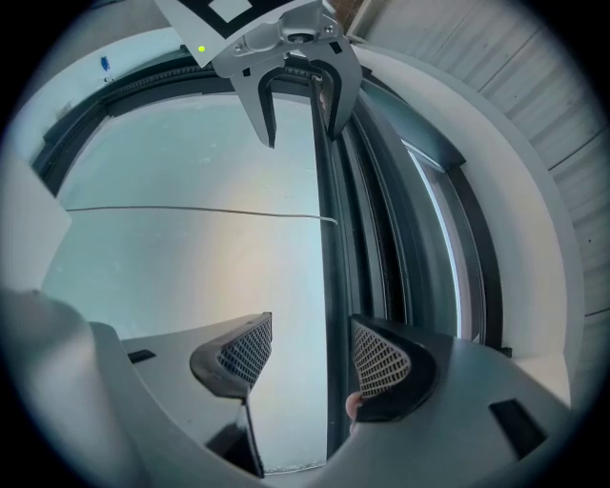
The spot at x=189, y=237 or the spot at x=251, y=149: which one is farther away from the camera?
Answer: The spot at x=251, y=149
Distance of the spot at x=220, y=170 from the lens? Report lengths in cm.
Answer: 18.8 cm
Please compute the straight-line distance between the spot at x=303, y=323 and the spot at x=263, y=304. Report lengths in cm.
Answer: 5.5 cm
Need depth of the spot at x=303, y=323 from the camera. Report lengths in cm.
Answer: 16.5 cm
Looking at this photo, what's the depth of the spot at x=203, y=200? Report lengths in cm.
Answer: 16.9 cm
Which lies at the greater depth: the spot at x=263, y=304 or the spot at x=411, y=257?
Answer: The spot at x=263, y=304
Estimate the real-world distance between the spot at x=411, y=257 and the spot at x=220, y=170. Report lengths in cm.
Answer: 26.6 cm
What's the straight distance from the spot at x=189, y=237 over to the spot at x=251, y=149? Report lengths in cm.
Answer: 17.7 cm
